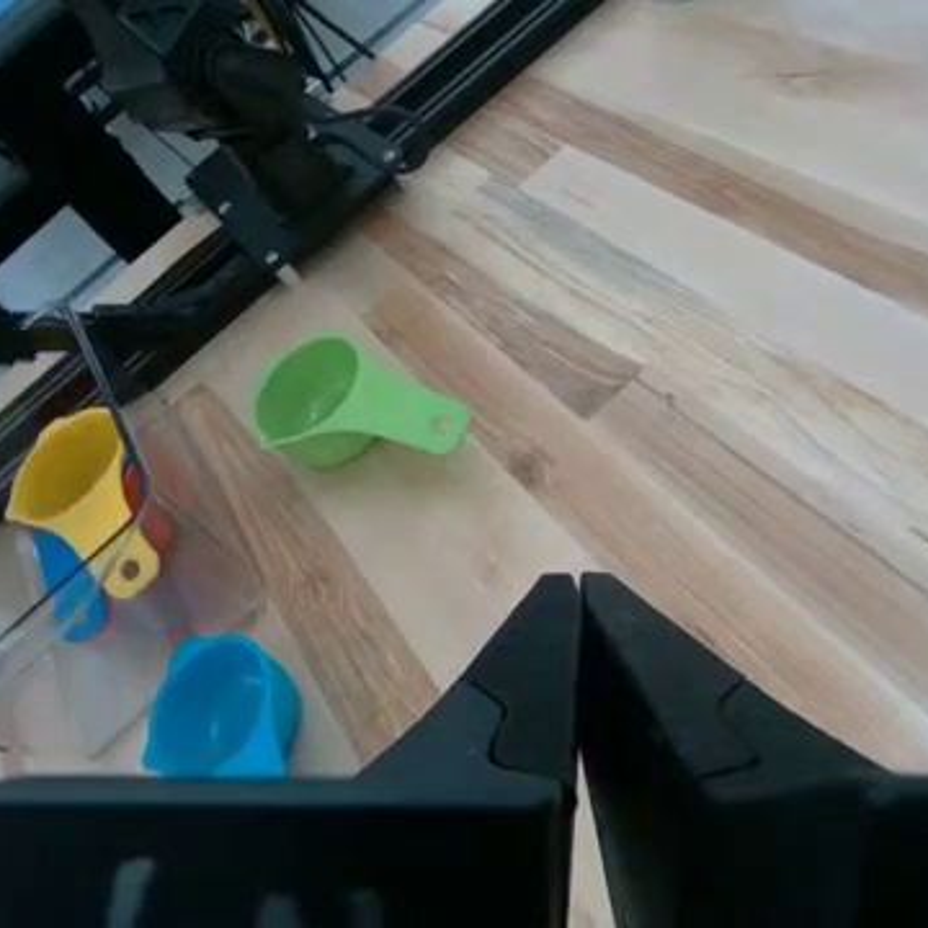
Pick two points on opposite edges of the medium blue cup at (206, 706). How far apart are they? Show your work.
Actual size: about 6.9 cm
Edge pixels: (153, 706), (297, 706)
Size in pixels = 297 - 153 = 144 px
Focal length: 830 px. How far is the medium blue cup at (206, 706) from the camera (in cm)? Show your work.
Distance = focal length * actual size / size in pixels = 830 * 6.9 / 144 = 39.8 cm
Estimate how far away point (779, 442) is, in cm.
35.5
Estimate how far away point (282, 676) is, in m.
0.381
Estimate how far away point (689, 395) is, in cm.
38.8
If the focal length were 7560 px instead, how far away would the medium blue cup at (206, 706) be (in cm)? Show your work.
Distance = focal length * actual size / size in pixels = 7560 * 6.9 / 144 = 362.2 cm
